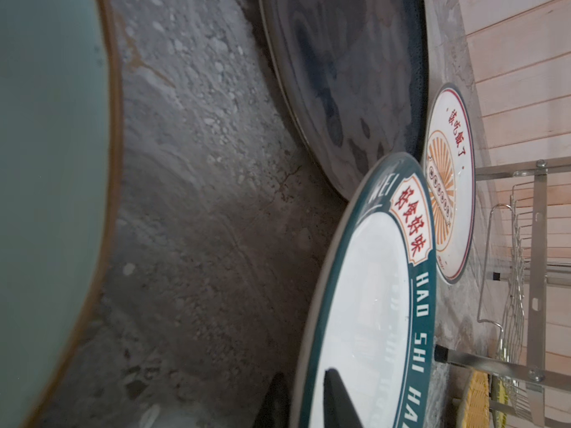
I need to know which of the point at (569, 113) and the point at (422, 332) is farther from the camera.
the point at (569, 113)
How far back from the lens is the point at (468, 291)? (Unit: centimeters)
~38.4 cm
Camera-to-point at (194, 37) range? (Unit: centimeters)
~10.0 cm
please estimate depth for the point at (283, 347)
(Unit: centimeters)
~12.5 cm
